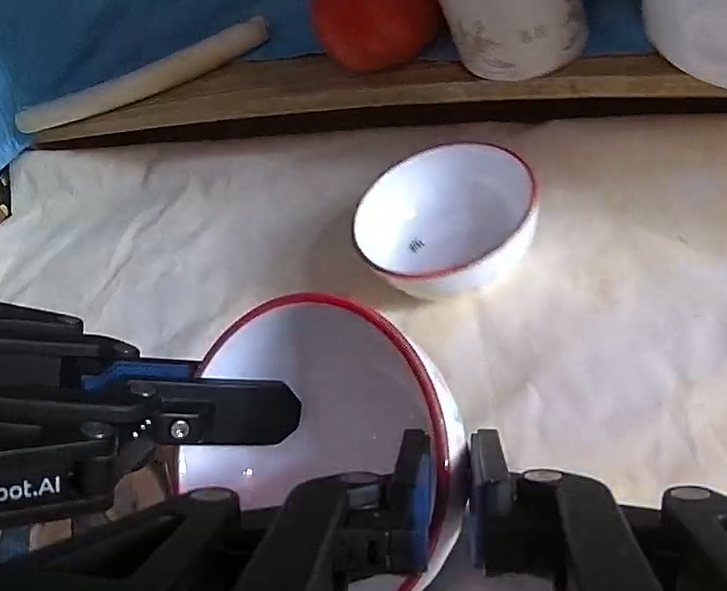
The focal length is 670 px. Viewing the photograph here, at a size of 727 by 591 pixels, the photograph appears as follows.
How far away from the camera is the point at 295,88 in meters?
0.383

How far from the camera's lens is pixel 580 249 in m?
0.322

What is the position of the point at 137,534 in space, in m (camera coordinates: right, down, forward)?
(-0.030, 0.031, 0.081)

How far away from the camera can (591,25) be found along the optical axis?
297mm

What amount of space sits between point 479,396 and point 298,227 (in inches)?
6.43

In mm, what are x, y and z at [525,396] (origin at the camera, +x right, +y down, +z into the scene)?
(72, 45, 298)

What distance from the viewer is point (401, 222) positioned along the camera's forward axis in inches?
14.02

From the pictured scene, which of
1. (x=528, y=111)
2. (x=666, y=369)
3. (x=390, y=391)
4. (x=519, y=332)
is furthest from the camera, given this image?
(x=528, y=111)

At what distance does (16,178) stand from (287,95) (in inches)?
12.63

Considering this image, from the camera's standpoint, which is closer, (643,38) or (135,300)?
(643,38)

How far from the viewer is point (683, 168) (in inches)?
12.00

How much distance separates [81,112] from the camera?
18.60 inches

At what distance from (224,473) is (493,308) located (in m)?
0.176

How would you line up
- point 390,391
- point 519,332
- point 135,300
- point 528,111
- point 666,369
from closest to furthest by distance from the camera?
1. point 390,391
2. point 666,369
3. point 519,332
4. point 528,111
5. point 135,300

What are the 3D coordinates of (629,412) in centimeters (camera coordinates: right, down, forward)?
(11.2, 5.1, 27.2)

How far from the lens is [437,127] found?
0.391 meters

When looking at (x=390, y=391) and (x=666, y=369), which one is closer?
(x=390, y=391)

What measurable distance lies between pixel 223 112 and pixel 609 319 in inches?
10.47

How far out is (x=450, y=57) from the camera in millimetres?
337

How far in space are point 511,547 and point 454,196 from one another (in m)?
0.272

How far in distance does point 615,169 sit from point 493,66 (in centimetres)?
8.4

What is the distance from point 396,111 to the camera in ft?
1.322

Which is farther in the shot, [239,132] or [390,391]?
[239,132]
